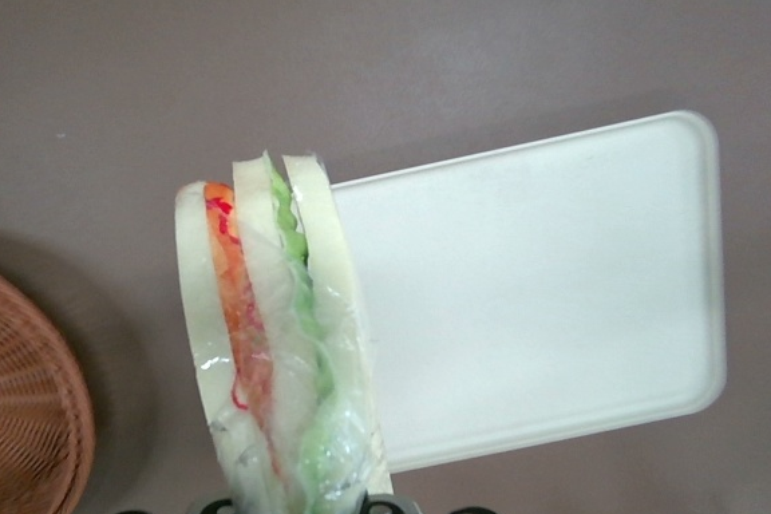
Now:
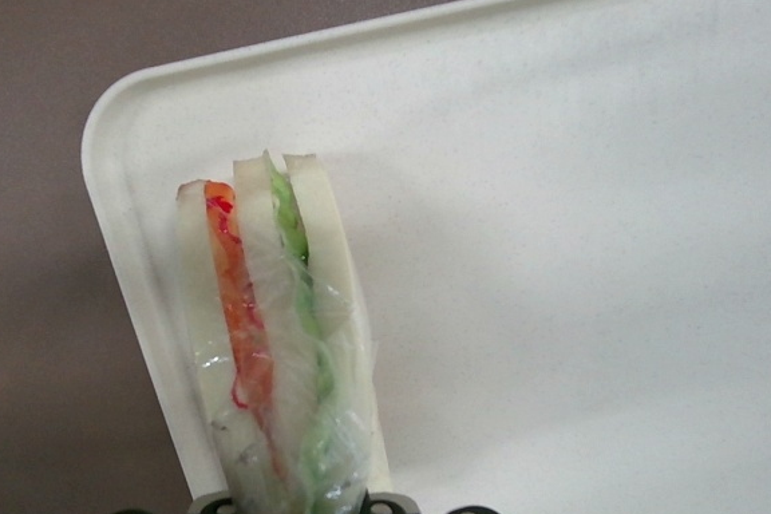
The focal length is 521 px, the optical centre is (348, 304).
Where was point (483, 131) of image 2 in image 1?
[434, 214]
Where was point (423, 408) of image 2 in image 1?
[411, 346]
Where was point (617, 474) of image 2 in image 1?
[511, 380]
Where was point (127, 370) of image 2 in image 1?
hidden
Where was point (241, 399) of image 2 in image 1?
moved
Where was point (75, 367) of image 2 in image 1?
hidden
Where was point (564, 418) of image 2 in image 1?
[481, 350]
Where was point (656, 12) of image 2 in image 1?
[505, 163]
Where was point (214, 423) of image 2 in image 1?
moved
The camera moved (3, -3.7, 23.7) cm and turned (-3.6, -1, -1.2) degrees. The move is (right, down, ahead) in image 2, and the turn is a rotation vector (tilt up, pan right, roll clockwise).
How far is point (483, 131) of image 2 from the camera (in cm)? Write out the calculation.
Match in image 1: (434, 214)
Lens distortion: small
Corrected for the turn = (434, 214) rotated by (3.6, 1, 1.2) degrees = (447, 181)
Parallax in y = 181 - 131 = 50 px
Pixels from centre = 181 - 304 = -123 px
Depth = (focal length * move down - pixels from centre * move ahead) / parallax = (521 * (-3.7) - (-123) * 23.7) / 50 = (-1927.7 - (-2915.1)) / 50 = 987.4 / 50 = 19.7 cm
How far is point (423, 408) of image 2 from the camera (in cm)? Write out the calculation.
Match in image 1: (411, 346)
Lens distortion: small
Corrected for the turn = (411, 346) rotated by (3.6, 1, 1.2) degrees = (419, 315)
Parallax in y = 315 - 408 = -93 px
Pixels from centre = 315 - 304 = 11 px
Depth = (focal length * move down - pixels from centre * move ahead) / parallax = (521 * (-3.7) - 11 * 23.7) / (-93) = (-1927.7 - 260.7) / (-93) = -2188.4 / (-93) = 23.5 cm
